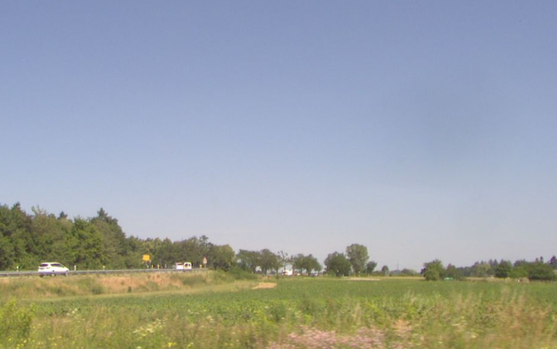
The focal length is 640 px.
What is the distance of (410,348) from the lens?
8.20 m

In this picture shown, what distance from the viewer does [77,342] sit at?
11.2 meters

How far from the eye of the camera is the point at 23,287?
191ft

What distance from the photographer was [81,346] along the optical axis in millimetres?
10877

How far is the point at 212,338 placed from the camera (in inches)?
369

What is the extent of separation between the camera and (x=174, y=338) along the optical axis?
1048cm

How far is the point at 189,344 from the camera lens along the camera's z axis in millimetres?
10065

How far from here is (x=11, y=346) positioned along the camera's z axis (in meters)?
9.56

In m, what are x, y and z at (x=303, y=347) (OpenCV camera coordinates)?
(0.35, 2.33, 8.96)

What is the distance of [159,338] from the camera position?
33.8 ft
